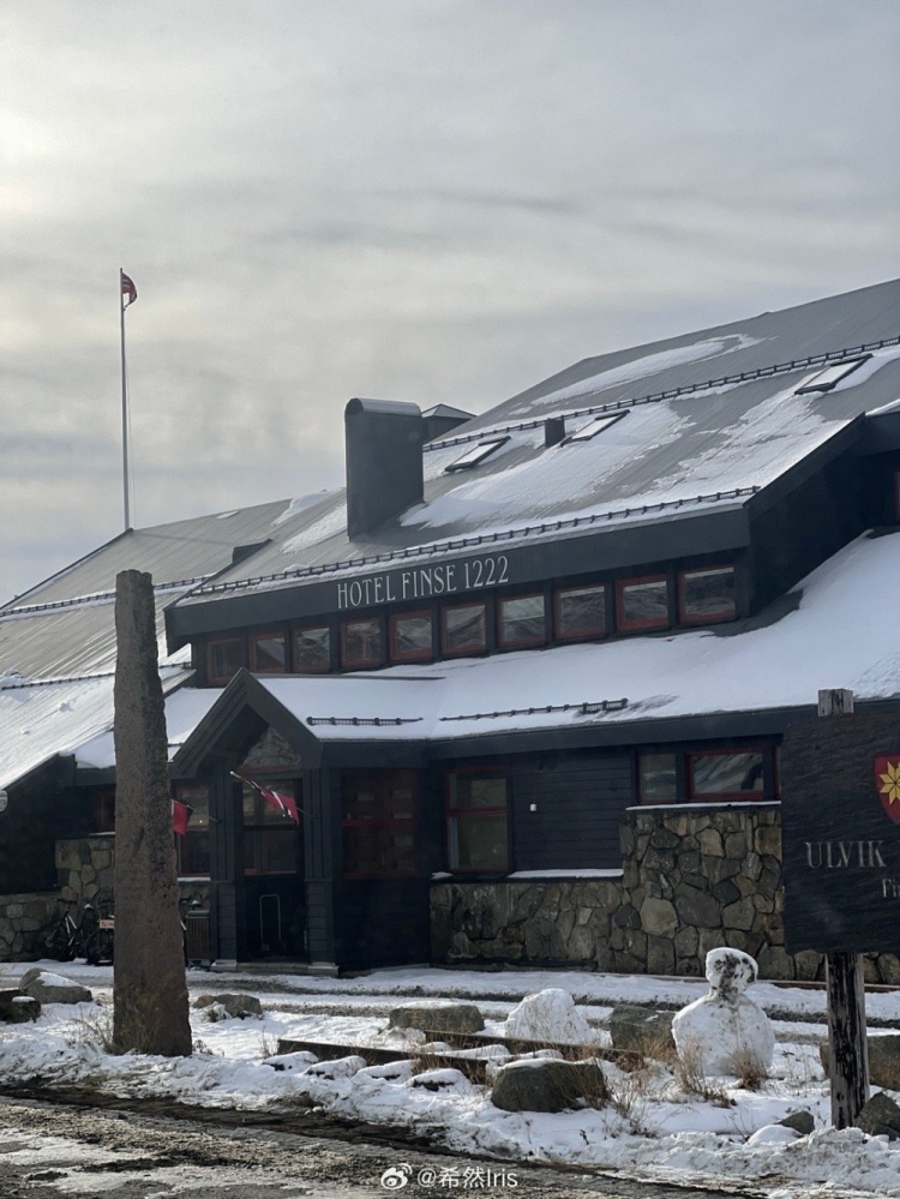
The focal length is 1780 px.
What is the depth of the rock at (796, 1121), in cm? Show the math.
Edge pixels: (778, 1122), (814, 1122)
True size ≈ 24.7 cm
Size in pixels = 814 − 778 = 36 px
Depth = focal length × true size ÷ size in pixels = 1780 × 24.7 ÷ 36 = 1221.3 cm
